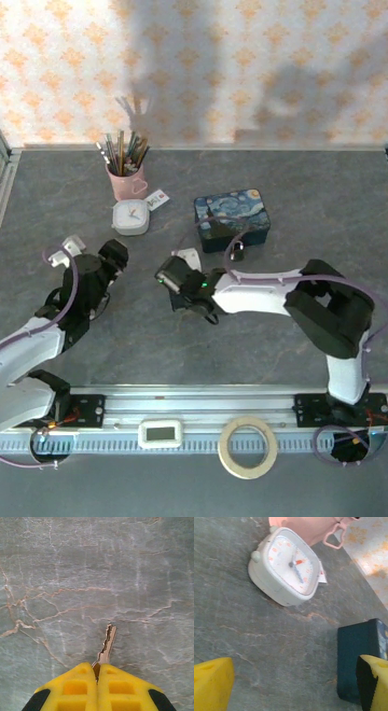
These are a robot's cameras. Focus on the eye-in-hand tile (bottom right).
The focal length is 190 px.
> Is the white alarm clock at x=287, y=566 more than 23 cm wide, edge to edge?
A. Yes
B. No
B
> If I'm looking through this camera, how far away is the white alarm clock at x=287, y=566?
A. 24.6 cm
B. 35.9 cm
A
